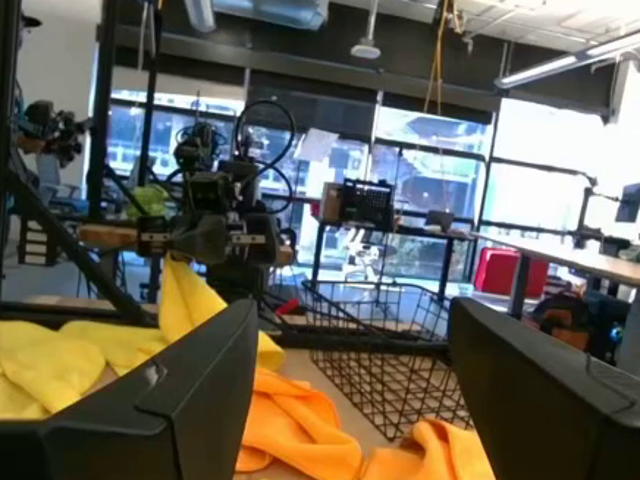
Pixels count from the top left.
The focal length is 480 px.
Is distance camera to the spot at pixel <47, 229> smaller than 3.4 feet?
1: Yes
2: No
1: Yes

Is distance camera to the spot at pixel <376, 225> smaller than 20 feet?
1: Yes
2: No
1: Yes

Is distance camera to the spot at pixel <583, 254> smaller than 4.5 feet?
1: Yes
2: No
2: No

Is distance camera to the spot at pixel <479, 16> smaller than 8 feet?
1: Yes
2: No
2: No

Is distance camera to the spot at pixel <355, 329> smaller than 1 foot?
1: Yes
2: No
2: No

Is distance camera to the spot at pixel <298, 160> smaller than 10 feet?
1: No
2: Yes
1: No

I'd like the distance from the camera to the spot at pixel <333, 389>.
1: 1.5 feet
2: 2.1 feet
2: 2.1 feet

